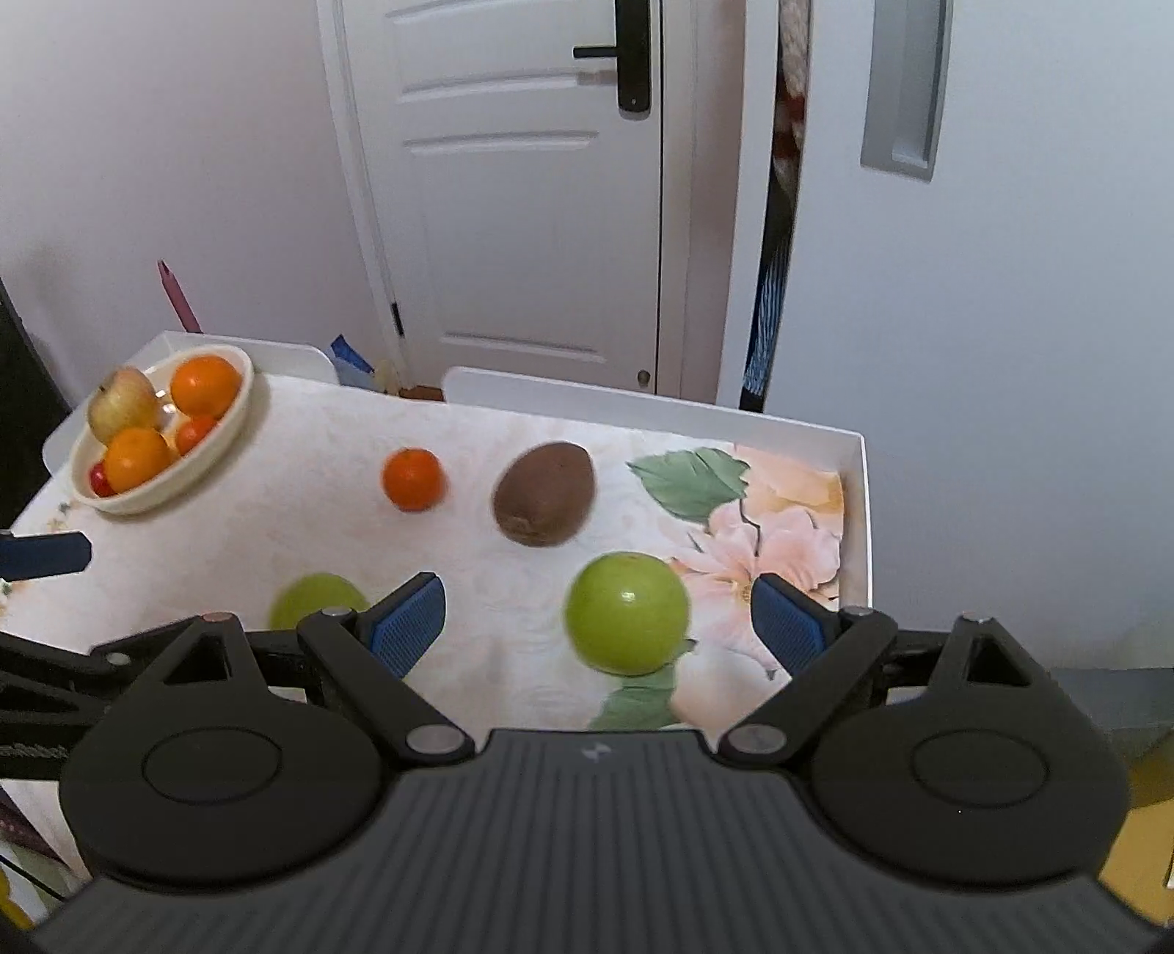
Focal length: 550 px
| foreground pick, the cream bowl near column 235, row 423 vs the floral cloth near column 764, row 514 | The floral cloth |
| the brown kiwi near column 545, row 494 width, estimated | 6 cm |
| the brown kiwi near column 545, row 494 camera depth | 27 cm |
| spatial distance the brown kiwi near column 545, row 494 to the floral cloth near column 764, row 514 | 12 cm |
